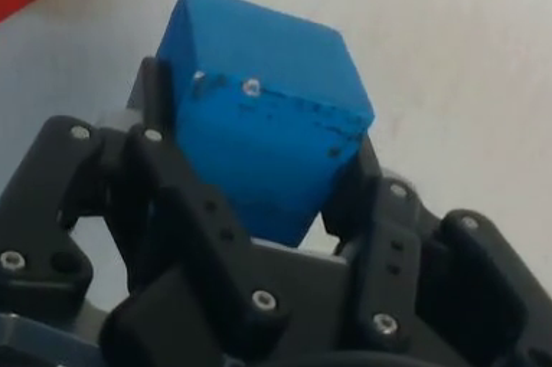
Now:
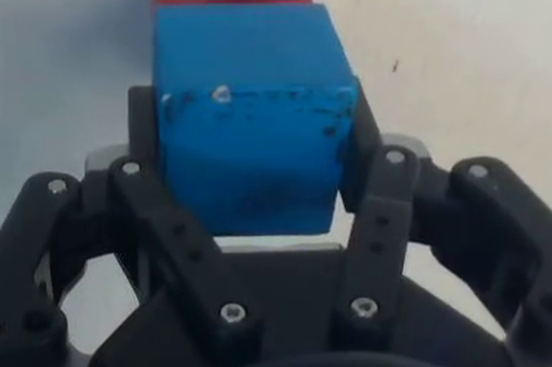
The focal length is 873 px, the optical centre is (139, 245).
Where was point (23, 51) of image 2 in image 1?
out of view
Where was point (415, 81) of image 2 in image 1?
out of view
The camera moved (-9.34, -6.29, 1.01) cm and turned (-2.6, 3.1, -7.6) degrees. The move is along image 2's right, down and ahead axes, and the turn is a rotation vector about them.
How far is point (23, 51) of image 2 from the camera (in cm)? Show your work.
In image 1: out of view, so can't triangulate
Estimated depth: about 34.6 cm
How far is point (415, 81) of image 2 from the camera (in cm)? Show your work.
In image 1: out of view, so can't triangulate
Estimated depth: about 35.3 cm
